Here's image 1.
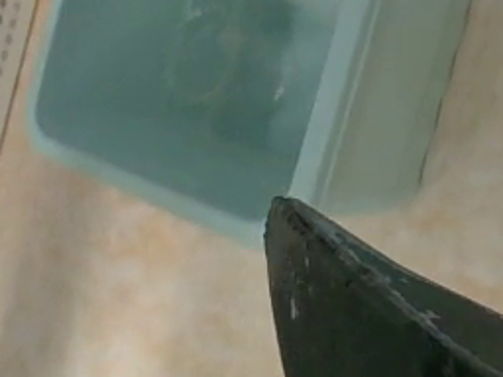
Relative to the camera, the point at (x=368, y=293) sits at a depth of four inches.
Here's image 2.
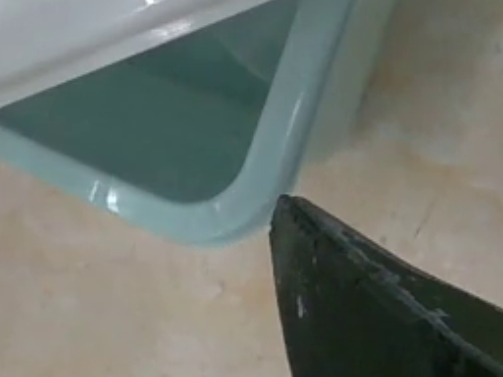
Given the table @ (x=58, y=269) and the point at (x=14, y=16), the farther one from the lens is the table @ (x=58, y=269).
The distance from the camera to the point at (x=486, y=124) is fourteen inches.
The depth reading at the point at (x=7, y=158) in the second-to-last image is twenty-nine inches.
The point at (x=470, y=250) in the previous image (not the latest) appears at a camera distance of twenty inches.
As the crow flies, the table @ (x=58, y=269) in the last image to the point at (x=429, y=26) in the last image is nine inches.
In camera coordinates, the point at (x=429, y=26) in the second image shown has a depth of fourteen inches.
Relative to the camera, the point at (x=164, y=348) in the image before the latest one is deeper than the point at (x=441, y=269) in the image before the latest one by five inches.
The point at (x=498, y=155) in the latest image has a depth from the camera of fourteen inches.
